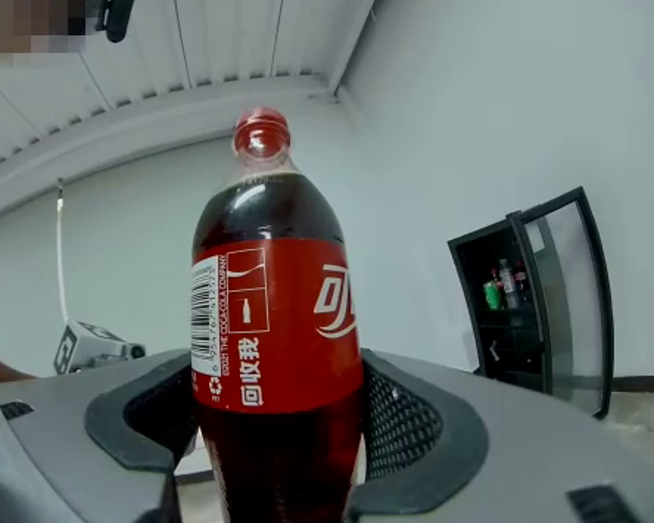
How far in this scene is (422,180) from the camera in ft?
4.904

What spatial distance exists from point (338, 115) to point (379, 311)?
66.96 inches

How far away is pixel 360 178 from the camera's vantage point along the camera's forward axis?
68.72 inches

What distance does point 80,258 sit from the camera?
103.9cm

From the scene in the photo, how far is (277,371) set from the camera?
2.91 inches

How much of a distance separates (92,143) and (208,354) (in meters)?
2.274

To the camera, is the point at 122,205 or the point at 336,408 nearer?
the point at 336,408

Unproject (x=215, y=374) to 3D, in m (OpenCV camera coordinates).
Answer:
(-0.039, 0.044, 0.072)

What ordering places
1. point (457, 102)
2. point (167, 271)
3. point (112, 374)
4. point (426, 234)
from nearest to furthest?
point (112, 374)
point (457, 102)
point (167, 271)
point (426, 234)

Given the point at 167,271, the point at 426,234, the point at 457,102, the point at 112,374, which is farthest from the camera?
the point at 426,234

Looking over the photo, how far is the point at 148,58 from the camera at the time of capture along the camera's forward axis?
86.1 centimetres

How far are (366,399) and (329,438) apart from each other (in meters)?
0.028

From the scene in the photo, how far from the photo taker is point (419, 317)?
67.55 inches

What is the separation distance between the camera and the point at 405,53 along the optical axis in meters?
1.189

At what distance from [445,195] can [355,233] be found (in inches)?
25.83

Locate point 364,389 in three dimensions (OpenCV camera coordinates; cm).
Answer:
(2.0, 6.2, 10.4)

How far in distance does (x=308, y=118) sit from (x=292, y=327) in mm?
2063

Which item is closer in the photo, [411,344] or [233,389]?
[233,389]

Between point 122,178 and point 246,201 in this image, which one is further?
point 122,178

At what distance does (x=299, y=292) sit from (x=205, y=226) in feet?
0.165

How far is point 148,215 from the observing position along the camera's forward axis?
1.288 metres

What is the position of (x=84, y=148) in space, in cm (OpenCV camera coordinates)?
(-192.3, -92.5, 100.0)

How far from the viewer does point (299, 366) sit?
7.7cm
